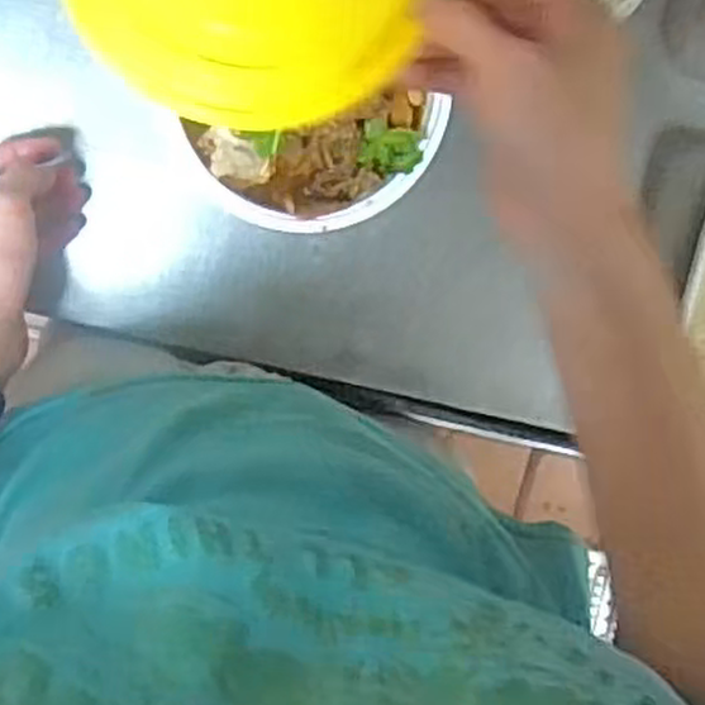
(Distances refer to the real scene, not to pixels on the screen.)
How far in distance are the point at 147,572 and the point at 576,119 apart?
22.4cm

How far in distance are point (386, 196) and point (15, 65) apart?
24.4cm

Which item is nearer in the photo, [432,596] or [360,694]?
[360,694]

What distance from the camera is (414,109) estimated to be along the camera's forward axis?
549 mm

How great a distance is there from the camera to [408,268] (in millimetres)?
622

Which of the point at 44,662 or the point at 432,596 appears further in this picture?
the point at 432,596

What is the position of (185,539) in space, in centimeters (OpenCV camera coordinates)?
(-5.3, 5.8, 29.7)

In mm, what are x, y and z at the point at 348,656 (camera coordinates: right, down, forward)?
(-2, 91, 295)

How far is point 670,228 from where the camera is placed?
684mm

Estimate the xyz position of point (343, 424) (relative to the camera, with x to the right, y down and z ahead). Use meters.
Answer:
(-0.005, 0.035, 0.480)

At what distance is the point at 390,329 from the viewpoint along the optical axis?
62.7 cm

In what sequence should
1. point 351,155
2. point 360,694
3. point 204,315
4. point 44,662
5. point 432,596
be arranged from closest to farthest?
1. point 44,662
2. point 360,694
3. point 432,596
4. point 351,155
5. point 204,315

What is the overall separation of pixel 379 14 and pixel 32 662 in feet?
0.930

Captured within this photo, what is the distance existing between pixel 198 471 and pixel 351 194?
22.3 centimetres

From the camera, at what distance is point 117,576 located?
0.284 meters

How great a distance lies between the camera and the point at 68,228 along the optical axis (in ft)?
1.776

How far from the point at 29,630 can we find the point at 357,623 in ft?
0.334

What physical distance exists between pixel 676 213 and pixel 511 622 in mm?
441

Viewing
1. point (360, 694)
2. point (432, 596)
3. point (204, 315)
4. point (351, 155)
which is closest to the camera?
point (360, 694)

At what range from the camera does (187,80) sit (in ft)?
1.278

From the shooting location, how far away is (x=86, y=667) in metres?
0.260

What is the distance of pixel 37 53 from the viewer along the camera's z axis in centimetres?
54.7
